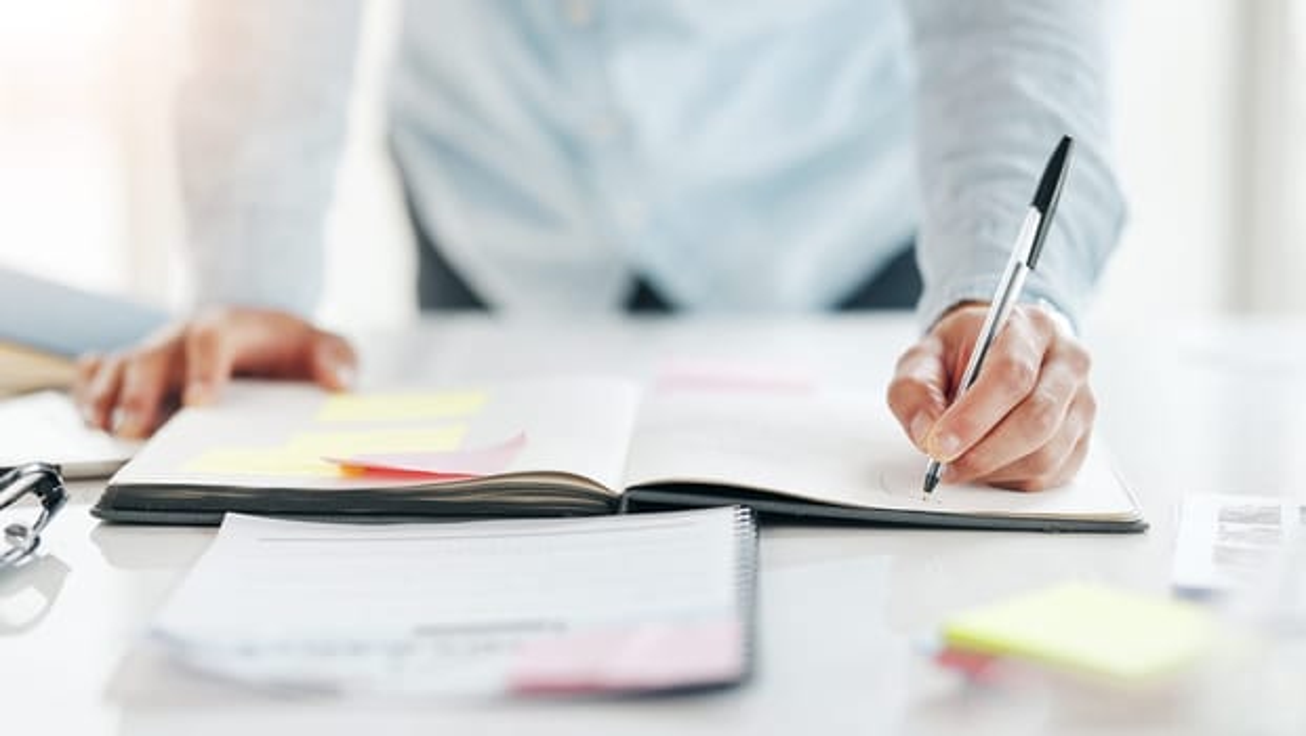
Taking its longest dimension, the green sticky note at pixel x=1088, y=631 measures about eight centimetres.
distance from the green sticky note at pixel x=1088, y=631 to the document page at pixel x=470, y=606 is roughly nineteen centimetres
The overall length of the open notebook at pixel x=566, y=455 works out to thirty-seven centimetres.
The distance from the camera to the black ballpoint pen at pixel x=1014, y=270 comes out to ninety-one centimetres.
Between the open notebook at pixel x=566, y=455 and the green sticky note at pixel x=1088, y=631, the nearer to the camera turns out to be the green sticky note.
